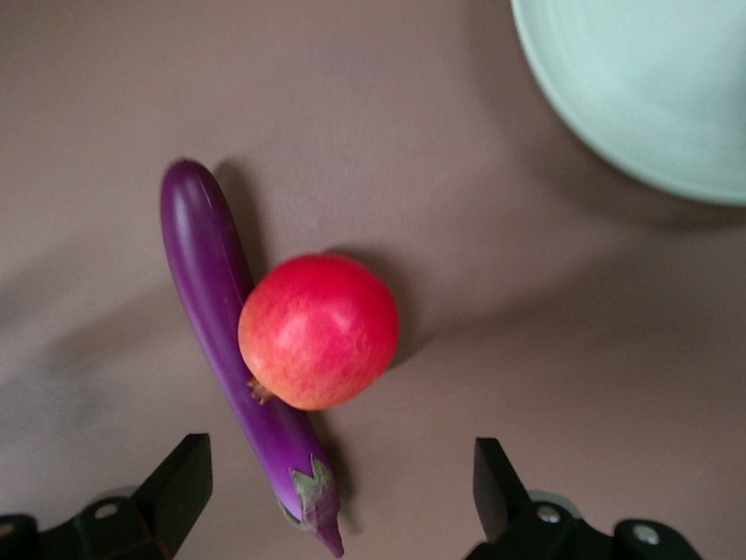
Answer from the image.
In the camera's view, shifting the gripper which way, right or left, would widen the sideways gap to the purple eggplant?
Right.
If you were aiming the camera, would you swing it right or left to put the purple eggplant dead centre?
Left.
